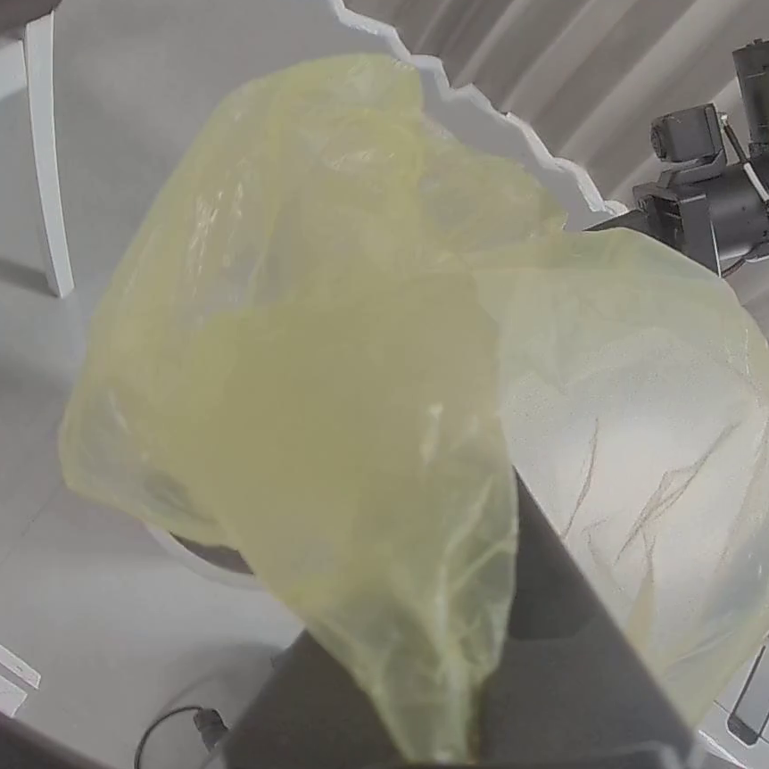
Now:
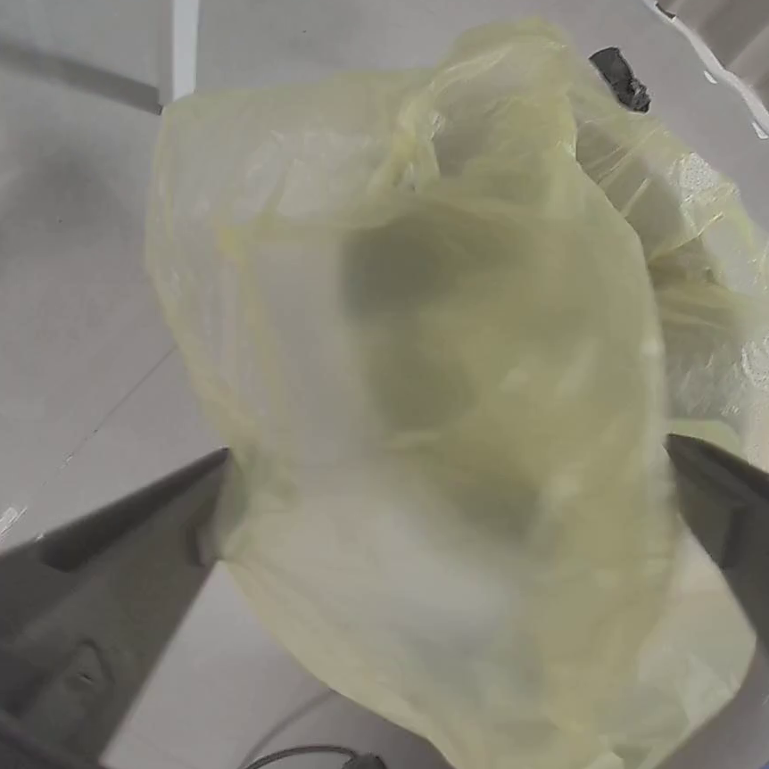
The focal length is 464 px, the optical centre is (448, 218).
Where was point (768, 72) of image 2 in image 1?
[596, 154]
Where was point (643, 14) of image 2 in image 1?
[479, 115]
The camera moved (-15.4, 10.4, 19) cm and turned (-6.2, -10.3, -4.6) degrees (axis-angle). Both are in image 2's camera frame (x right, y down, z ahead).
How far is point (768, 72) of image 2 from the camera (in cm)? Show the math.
In image 1: (596, 154)
Lens distortion: too large to triangulate
Depth by eye: about 109.7 cm
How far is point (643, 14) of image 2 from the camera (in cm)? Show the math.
In image 1: (479, 115)
Lens distortion: too large to triangulate
Depth by eye: about 110.1 cm
